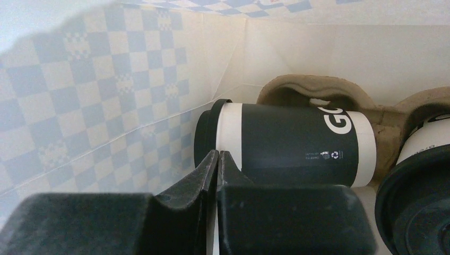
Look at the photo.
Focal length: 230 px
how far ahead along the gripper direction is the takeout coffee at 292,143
0.015m

